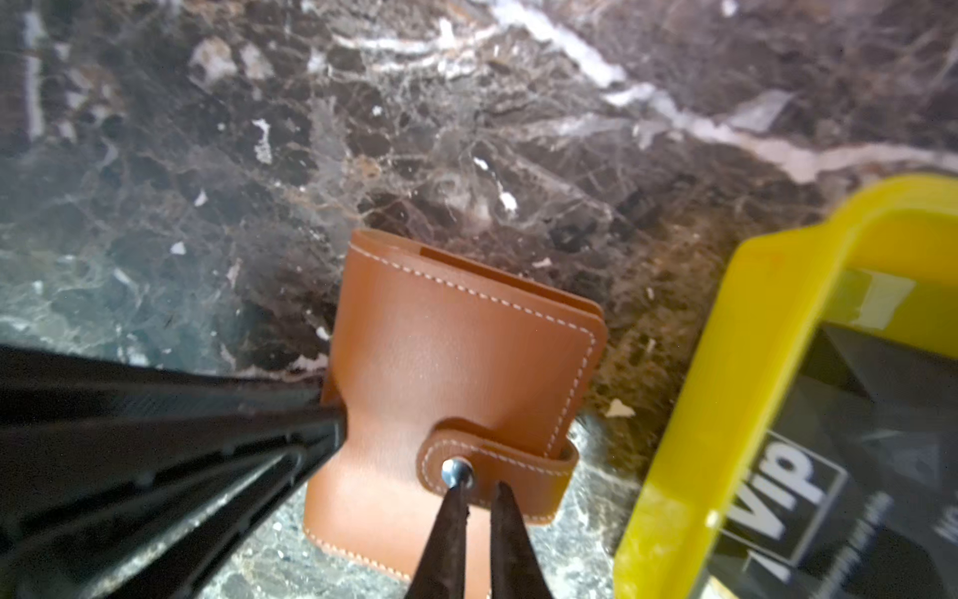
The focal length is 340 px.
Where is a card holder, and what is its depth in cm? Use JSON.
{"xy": [456, 363], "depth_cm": 9.3}
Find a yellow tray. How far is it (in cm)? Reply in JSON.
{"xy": [741, 363], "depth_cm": 6.9}
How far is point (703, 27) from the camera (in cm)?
8.3
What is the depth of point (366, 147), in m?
0.102
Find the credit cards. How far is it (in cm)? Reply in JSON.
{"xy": [855, 441], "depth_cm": 7.1}
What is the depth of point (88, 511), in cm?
5.8
